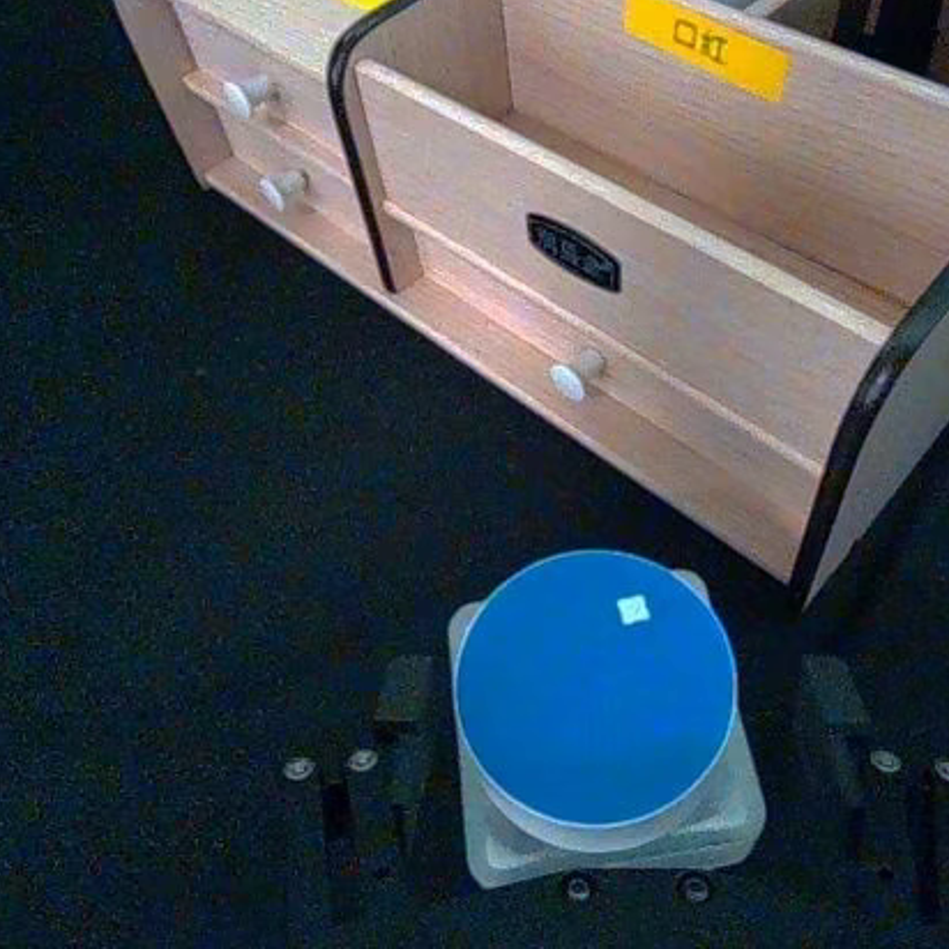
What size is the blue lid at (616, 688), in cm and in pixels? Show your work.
Physical size ~ 5.2 cm
Edges: (454, 688), (735, 688)
Size in pixels = 735 - 454 = 281 px
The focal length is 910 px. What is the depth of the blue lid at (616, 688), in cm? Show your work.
Distance from the camera = focal length * physical size / size in pixels = 910 * 5.2 / 281 = 16.8 cm
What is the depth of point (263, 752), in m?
0.22
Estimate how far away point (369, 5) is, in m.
0.27
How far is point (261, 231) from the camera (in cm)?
33.8
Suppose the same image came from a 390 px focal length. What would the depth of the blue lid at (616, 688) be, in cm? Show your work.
Distance from the camera = focal length * physical size / size in pixels = 390 * 5.2 / 281 = 7.2 cm
